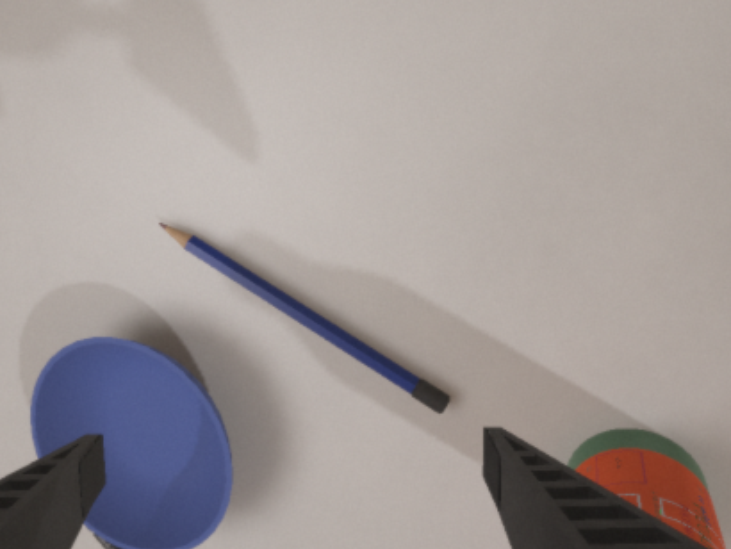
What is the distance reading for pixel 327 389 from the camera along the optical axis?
309mm

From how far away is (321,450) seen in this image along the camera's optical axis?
319 millimetres

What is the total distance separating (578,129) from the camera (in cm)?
24.7

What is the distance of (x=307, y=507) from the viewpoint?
33.0 centimetres

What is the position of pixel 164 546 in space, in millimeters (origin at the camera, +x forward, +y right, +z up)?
(328, -95, -128)

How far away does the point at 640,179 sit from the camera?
246 mm

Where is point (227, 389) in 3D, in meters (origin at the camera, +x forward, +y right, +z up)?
(0.325, -0.065, -0.054)

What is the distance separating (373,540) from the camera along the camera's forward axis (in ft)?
1.06

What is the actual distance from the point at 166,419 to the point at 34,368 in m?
0.08

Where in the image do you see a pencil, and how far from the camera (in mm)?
(312, 321), 292 mm

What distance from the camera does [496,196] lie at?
26.3cm

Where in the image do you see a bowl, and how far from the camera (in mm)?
(141,441), 345 mm

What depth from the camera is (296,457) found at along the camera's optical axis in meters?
0.32
